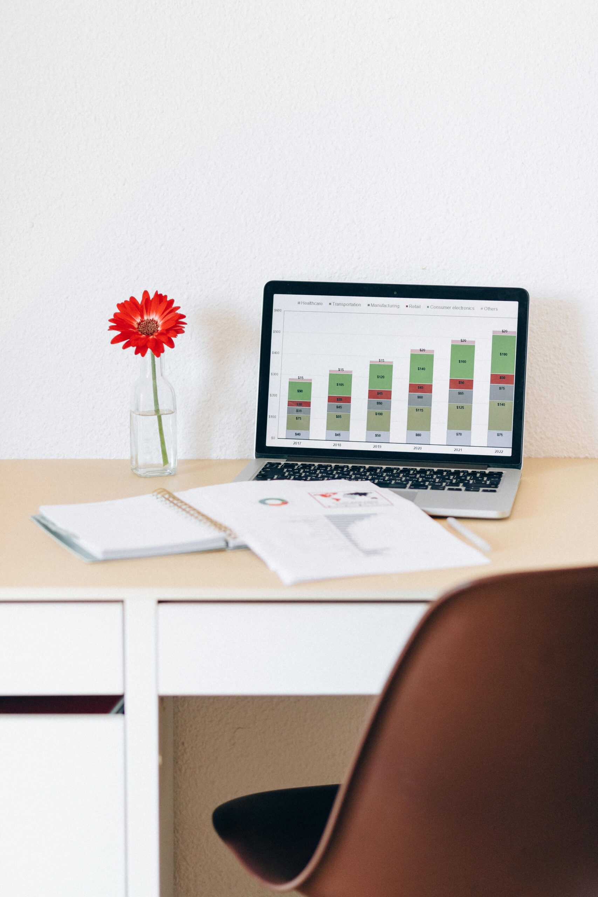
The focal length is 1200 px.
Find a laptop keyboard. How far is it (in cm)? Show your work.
Pixel: (385, 476)
Opposite edges: (260, 470), (499, 483)
Apparent span = sqrt((499 - 260)^2 + (483 - 470)^2) = 239 px
Actual span: about 27.8 cm
Distance from the camera = focal length * actual span / apparent span = 1200 * 27.8 / 239 = 139.6 cm
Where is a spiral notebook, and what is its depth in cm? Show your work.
Pixel: (135, 527)
Opposite edges: (31, 518), (243, 543)
Apparent span = sqrt((243 - 31)^2 + (543 - 518)^2) = 213 px
Actual span: about 21.1 cm
Distance from the camera = focal length * actual span / apparent span = 1200 * 21.1 / 213 = 118.9 cm
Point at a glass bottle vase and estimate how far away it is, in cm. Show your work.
Pixel: (153, 420)
Opposite edges: (151, 351), (154, 476)
Apparent span = sqrt((154 - 151)^2 + (476 - 351)^2) = 125 px
Actual span: about 14.9 cm
Distance from the camera = focal length * actual span / apparent span = 1200 * 14.9 / 125 = 143.0 cm
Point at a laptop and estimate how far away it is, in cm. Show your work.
Pixel: (395, 391)
Opposite edges: (261, 364), (522, 415)
Apparent span = sqrt((522 - 261)^2 + (415 - 364)^2) = 266 px
Actual span: about 32.4 cm
Distance from the camera = focal length * actual span / apparent span = 1200 * 32.4 / 266 = 146.2 cm
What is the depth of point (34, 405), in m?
1.546
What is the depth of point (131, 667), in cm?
112.9
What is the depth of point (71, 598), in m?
1.110
